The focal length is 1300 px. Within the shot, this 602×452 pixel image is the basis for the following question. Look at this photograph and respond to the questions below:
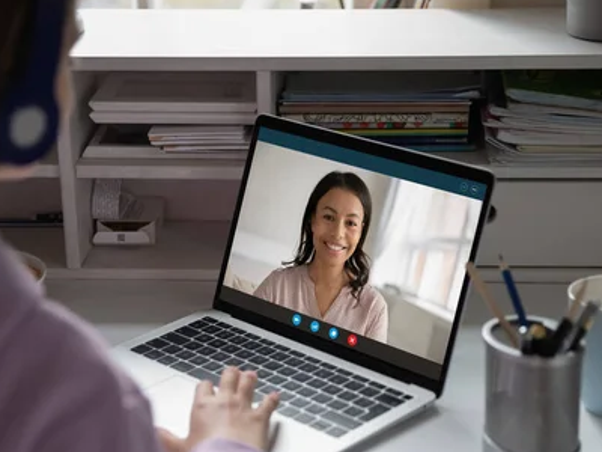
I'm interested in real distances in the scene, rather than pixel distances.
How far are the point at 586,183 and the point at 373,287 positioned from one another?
0.35m

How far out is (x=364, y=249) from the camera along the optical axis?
4.70 feet

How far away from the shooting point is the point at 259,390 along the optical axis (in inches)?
52.9

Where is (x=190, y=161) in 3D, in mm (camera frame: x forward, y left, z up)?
(1655, 141, 81)

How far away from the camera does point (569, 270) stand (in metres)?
1.64

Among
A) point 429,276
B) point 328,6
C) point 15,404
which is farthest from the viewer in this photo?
point 328,6

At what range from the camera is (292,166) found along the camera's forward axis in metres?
1.50

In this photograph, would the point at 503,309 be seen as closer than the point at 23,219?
Yes

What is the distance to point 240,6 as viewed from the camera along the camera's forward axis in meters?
2.11

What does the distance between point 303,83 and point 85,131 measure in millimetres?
294

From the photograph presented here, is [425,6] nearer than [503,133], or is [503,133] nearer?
[503,133]

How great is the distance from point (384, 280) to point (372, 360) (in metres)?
0.09

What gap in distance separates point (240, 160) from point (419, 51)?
265 millimetres

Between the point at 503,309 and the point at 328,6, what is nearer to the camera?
the point at 503,309

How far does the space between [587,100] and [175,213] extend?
627 millimetres

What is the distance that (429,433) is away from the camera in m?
1.29

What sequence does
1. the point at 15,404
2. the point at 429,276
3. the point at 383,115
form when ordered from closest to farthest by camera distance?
1. the point at 15,404
2. the point at 429,276
3. the point at 383,115

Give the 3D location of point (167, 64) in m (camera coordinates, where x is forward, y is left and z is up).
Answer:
(1.59, 0.16, 0.20)

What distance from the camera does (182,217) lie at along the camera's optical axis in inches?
74.2

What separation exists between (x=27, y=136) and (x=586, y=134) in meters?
0.92

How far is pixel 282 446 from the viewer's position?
4.08 feet

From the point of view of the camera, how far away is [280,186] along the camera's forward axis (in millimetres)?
1506

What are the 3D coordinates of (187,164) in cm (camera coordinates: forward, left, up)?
(165, 14, 8)
